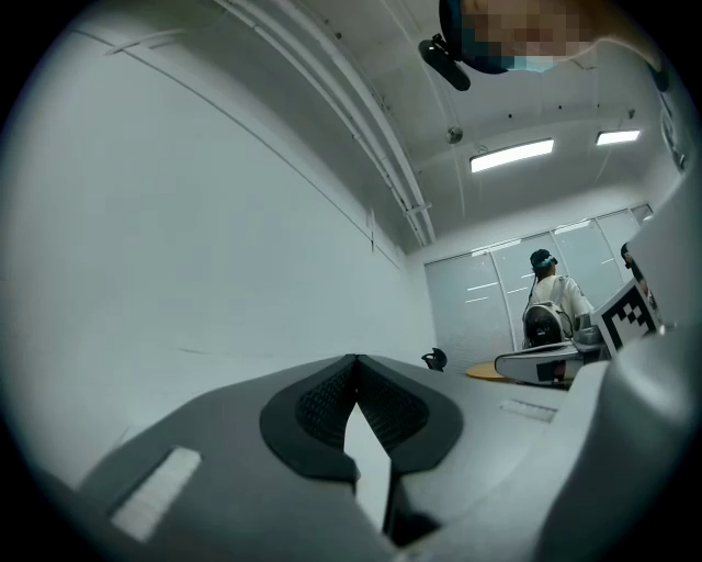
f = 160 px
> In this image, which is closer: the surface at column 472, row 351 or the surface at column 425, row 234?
the surface at column 472, row 351
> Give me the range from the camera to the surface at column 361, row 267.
1.33 metres
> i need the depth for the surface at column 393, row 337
1.55 metres
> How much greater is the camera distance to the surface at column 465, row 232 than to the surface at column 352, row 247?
0.95 metres
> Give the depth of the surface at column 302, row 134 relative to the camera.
1.09 metres
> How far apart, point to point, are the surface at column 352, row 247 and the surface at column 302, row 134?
1.06 metres
